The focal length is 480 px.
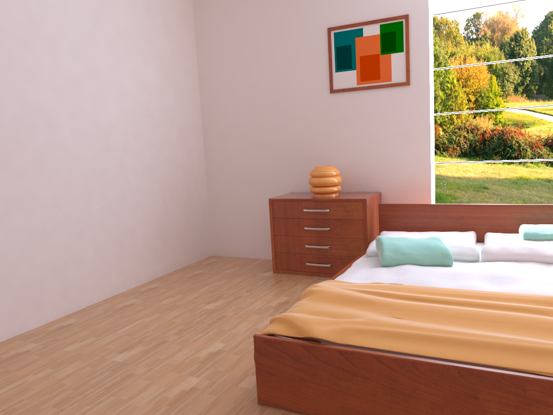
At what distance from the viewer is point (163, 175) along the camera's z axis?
407 centimetres

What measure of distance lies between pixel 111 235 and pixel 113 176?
0.44 meters

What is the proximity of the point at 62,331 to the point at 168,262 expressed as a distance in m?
1.31

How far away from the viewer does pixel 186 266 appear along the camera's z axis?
14.3ft

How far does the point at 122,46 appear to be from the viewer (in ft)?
11.9

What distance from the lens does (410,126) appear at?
3.69m

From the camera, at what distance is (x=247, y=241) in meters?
4.51

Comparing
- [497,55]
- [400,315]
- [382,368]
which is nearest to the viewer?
[382,368]

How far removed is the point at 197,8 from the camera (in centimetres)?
439

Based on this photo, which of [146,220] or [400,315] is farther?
[146,220]

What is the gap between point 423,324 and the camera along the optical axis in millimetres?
1866

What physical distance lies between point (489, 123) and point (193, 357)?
4.35 m

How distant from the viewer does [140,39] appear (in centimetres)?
380

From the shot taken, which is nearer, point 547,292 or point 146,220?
point 547,292

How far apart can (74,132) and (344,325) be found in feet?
7.68

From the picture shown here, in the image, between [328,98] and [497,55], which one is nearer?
[328,98]

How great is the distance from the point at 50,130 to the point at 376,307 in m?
2.33

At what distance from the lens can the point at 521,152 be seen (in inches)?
206

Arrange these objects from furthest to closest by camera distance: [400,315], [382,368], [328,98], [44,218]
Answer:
[328,98] → [44,218] → [400,315] → [382,368]

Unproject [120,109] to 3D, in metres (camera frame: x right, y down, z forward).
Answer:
(-1.18, -0.74, 3.62)

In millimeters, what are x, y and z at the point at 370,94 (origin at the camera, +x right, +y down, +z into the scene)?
(747, -892, 3795)

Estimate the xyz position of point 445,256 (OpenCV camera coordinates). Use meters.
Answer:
(0.96, 0.28, 2.73)

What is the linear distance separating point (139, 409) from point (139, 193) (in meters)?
2.13
